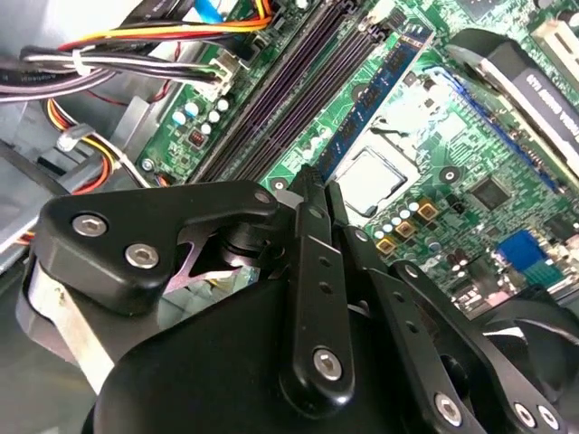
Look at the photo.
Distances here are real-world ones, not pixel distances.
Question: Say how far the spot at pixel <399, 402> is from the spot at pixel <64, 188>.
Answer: Close to 17.3 centimeters.

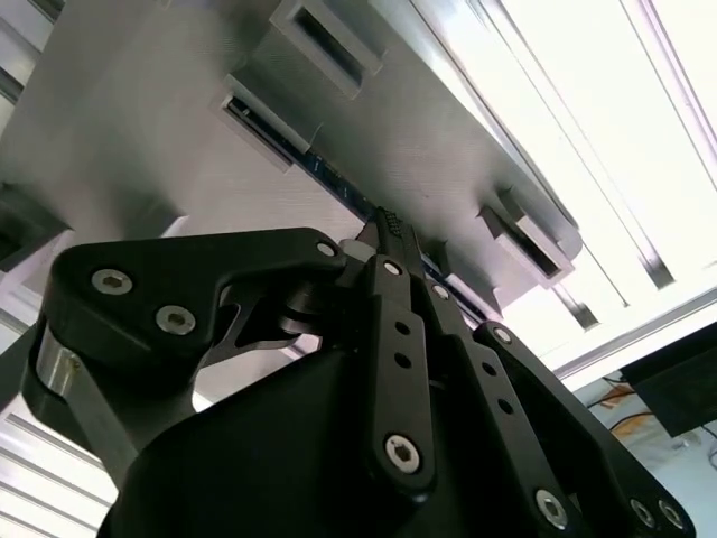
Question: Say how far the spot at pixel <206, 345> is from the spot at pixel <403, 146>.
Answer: Close to 12.7 centimeters.

